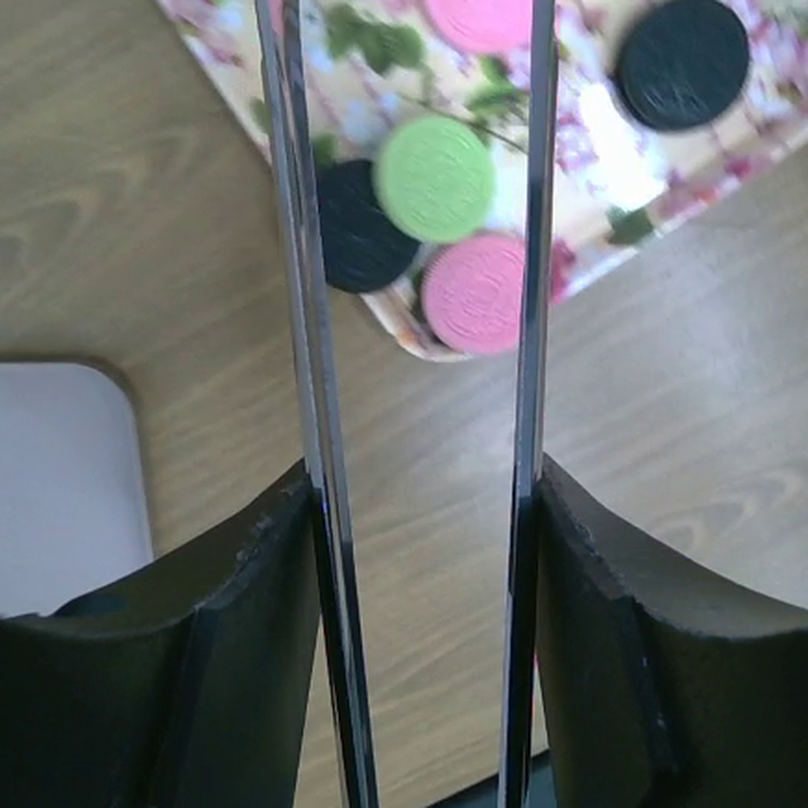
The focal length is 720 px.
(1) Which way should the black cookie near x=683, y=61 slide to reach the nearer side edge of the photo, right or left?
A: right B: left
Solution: A
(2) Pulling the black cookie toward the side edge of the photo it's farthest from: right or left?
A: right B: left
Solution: B
